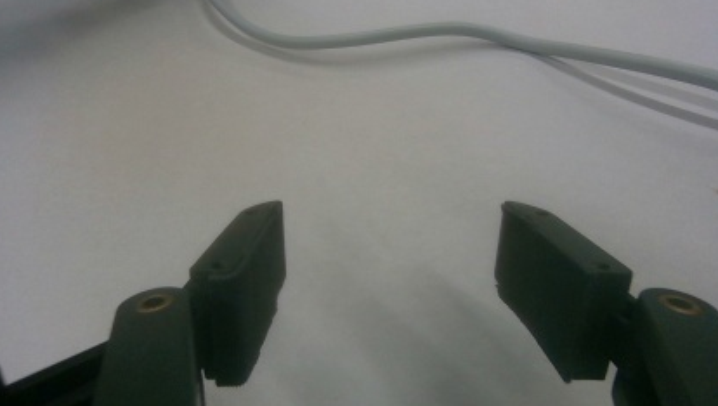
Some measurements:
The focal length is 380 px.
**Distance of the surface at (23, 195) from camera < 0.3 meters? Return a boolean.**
true

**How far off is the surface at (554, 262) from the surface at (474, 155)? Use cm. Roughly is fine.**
10

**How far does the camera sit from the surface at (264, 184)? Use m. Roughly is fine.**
0.17

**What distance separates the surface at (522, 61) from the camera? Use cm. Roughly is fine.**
20

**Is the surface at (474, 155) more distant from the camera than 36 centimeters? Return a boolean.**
false

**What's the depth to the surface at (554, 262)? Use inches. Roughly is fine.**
3

